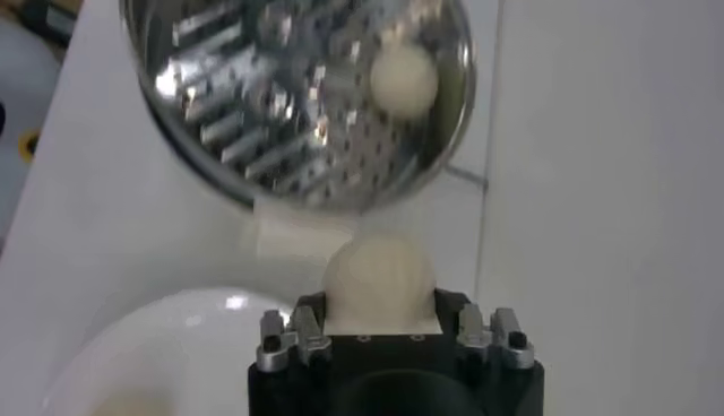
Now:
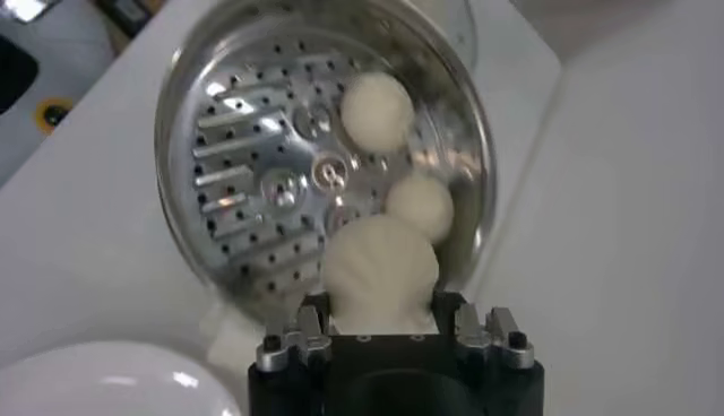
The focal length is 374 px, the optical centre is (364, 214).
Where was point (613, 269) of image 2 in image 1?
[610, 85]
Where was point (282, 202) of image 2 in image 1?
[274, 112]
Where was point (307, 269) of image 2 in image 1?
[318, 165]
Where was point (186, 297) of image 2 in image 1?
[223, 243]
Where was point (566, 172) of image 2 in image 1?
[540, 15]
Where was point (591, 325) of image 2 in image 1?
[602, 144]
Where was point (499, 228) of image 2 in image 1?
[491, 96]
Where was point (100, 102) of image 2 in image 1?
[71, 89]
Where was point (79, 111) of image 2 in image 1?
[56, 104]
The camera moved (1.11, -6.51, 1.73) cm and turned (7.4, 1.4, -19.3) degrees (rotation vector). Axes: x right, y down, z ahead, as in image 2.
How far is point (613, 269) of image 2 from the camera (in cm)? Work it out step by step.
Same point in image 1: (610, 85)
Lens distortion: small
Without the rotation = (610, 85) rotated by (-7.4, -1.4, 19.3) degrees = (612, 220)
Parallax in y = 220 − 269 = -49 px
Pixels from centre = 220 − 214 = 6 px
Depth = (focal length × move down − pixels from centre × move ahead) ÷ parallax = (374 × (-6.51) − 6 × 1.73) ÷ (-49) = (-2434.74 − 10.38) ÷ (-49) = -2445.12 ÷ (-49) = 49.9 cm
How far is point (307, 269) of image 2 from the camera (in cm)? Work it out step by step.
Same point in image 1: (318, 165)
Lens distortion: small
Without the rotation = (318, 165) rotated by (-7.4, -1.4, 19.3) degrees = (320, 199)
Parallax in y = 199 − 269 = -70 px
Pixels from centre = 199 − 214 = -15 px
Depth = (focal length × move down − pixels from centre × move ahead) ÷ parallax = (374 × (-6.51) − (-15) × 1.73) ÷ (-70) = (-2434.74 − (-25.95)) ÷ (-70) = -2408.79 ÷ (-70) = 34.4 cm
